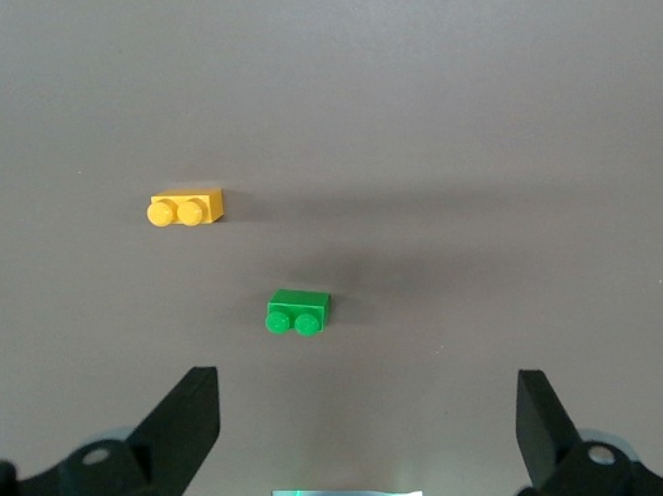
(1) A graduated filter darkens the photo progressively toward its bottom edge. Which of the green two-stud plastic brick located at x=298, y=310 or the small orange-yellow two-stud plastic block located at x=192, y=208 gets darkened more?
Solution: The green two-stud plastic brick.
(2) If the image centre were the origin and the x-axis pointed left, would the small orange-yellow two-stud plastic block located at x=192, y=208's x value be positive or negative?
Solution: Positive.
(3) After img = np.flipud(img), which side of the green two-stud plastic brick located at x=298, y=310 is the small orange-yellow two-stud plastic block located at x=192, y=208 on, right or left?
Solution: Left.
(4) Relative to the green two-stud plastic brick located at x=298, y=310, is a leftward gripper move in the camera view a move away from or toward it?
Solution: Toward.
